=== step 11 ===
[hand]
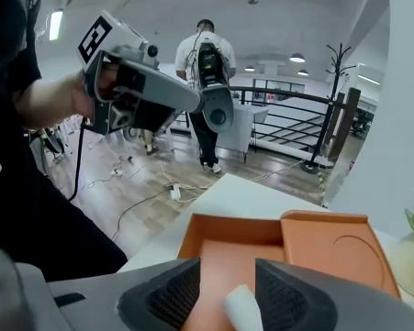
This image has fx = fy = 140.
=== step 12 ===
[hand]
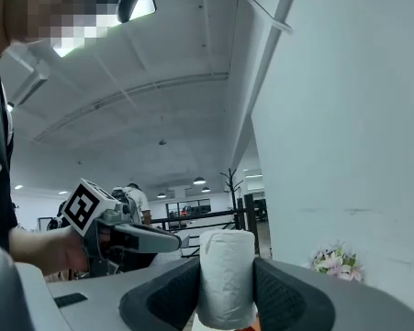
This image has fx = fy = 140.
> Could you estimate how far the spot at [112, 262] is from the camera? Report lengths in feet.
0.6
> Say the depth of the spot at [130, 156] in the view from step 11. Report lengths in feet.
7.6
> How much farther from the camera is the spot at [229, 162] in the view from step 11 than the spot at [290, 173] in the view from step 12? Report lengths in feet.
4.0
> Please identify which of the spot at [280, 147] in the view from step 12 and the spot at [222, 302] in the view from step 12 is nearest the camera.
spot at [222, 302] in the view from step 12
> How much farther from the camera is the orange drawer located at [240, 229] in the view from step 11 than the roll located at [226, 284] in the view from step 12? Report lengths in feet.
0.3
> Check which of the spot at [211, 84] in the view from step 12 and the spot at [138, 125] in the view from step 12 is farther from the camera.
spot at [138, 125] in the view from step 12
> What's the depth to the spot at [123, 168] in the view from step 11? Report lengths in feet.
6.7
